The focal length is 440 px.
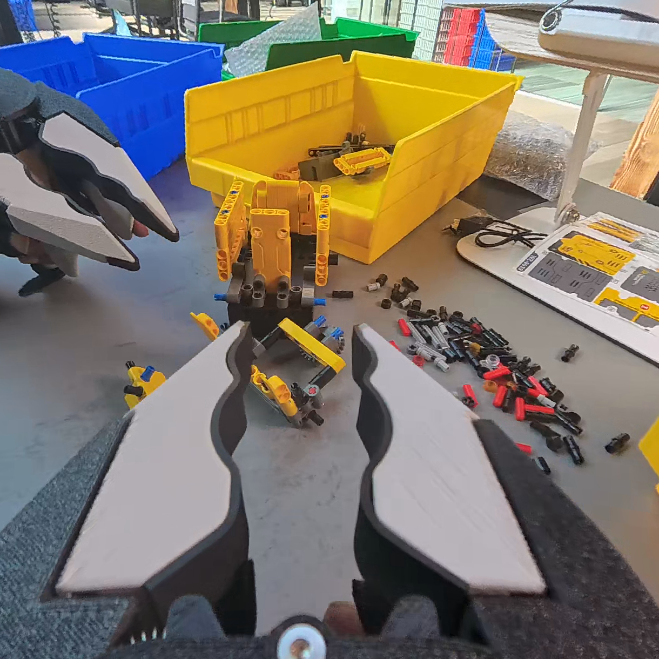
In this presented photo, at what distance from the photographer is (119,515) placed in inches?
2.66

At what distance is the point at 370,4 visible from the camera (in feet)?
17.190

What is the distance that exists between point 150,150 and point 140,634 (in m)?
0.524

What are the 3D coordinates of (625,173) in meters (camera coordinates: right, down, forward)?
(1.468, -0.762, 2.355)

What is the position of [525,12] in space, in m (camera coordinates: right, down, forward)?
(0.136, -0.221, 0.338)

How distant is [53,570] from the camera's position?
0.192 ft

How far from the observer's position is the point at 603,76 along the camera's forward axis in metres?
0.336

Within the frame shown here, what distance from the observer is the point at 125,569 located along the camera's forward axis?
0.195ft

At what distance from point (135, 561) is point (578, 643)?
0.062 meters

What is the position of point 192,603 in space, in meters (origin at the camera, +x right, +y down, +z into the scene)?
(-0.019, 0.037, 0.055)

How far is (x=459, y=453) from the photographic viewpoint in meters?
0.084

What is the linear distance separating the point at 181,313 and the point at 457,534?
0.285 m

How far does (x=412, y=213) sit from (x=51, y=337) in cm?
30.9

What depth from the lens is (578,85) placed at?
13.225 feet

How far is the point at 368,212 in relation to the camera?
0.340m

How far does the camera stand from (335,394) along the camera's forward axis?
26.3cm
